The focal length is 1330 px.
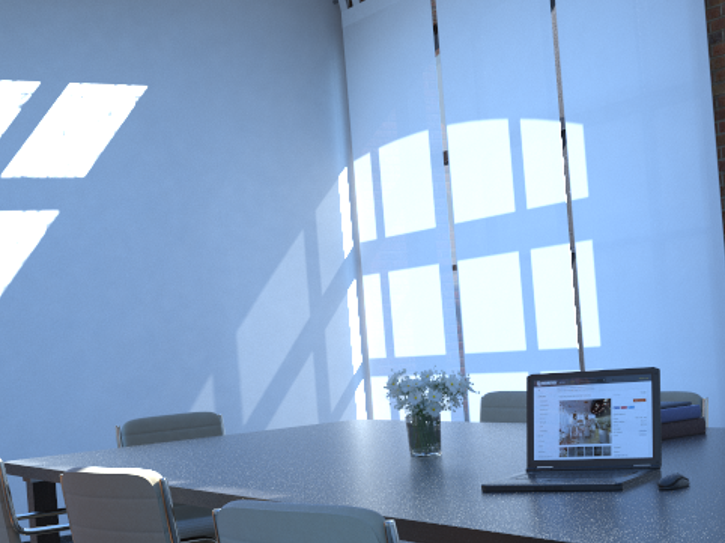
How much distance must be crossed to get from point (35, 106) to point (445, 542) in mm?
6774

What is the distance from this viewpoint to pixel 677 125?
7.01m

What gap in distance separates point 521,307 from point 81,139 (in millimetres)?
3185

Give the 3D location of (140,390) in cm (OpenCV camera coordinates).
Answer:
(-150, 81, 920)

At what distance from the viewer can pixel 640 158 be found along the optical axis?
7.27 m

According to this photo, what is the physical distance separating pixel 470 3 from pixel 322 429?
3.50m

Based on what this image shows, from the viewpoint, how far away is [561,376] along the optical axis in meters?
3.59

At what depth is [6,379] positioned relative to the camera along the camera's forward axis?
877 centimetres

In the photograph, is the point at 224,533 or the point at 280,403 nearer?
the point at 224,533

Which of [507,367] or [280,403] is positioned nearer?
[507,367]

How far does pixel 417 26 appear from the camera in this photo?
9.19 metres

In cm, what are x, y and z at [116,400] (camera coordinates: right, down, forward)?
(-165, 87, 911)

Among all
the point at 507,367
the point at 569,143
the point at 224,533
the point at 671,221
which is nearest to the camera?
the point at 224,533

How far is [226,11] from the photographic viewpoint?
32.0 ft

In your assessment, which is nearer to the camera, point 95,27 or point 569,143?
point 569,143

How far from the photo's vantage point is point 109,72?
365 inches

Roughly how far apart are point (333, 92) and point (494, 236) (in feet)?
7.31

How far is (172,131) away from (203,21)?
84cm

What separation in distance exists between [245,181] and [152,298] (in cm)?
111

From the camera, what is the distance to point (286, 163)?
988 cm

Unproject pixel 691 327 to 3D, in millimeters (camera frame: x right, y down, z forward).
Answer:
(1747, 295, 6969)

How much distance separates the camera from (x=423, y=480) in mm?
3771

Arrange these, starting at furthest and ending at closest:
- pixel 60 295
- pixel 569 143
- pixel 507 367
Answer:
pixel 60 295, pixel 507 367, pixel 569 143
